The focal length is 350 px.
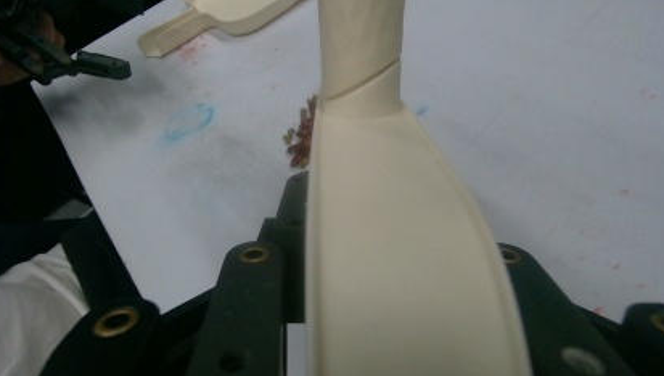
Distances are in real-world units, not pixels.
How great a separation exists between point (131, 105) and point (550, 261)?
39.5cm

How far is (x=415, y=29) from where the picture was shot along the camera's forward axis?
0.321 meters

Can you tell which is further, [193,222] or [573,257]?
[193,222]

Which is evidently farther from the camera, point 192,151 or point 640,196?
point 192,151

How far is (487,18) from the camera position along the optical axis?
30.5cm

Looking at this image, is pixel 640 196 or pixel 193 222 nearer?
pixel 640 196

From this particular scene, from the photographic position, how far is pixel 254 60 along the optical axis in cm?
35.7

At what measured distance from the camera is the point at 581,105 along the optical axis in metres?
0.228

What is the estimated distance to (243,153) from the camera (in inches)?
10.99

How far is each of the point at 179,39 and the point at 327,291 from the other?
1.425ft

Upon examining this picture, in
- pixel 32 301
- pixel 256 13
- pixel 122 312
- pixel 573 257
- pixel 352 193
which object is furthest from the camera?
pixel 256 13

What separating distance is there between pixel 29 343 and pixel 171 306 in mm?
85

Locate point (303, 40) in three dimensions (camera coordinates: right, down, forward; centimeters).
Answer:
(-3.0, -15.0, 35.6)

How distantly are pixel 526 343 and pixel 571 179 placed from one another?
0.185 meters

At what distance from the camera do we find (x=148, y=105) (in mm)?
358

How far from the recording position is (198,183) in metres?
0.272

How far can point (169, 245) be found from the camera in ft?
0.800

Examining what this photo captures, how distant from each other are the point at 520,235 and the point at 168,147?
28.1cm

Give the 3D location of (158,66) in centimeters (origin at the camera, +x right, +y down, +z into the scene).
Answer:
(-20.0, -14.0, 40.1)

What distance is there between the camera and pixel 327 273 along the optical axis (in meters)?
0.070

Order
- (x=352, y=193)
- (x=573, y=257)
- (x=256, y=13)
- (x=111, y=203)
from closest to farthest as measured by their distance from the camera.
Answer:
(x=352, y=193) < (x=573, y=257) < (x=111, y=203) < (x=256, y=13)

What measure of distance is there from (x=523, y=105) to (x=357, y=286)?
0.744ft

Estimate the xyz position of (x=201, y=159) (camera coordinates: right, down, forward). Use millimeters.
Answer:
(-107, -23, 287)
